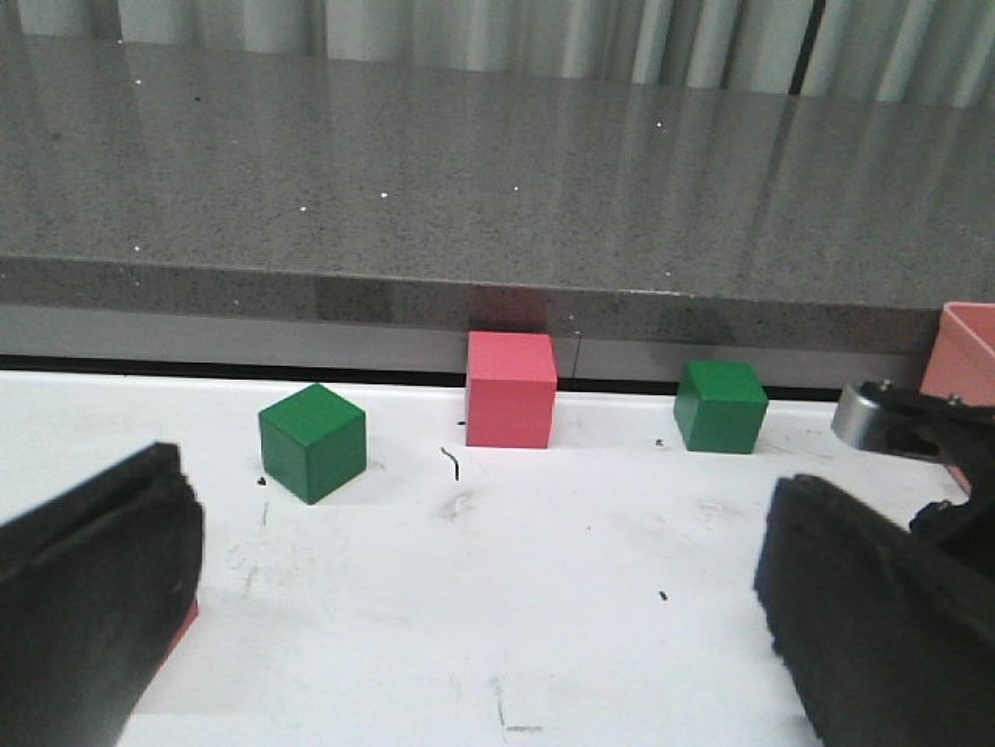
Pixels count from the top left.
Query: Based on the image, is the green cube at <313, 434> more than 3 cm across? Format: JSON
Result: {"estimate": true}
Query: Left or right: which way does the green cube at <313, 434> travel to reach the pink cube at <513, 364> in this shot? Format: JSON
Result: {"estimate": "right"}
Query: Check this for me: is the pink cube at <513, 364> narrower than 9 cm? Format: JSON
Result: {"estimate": true}
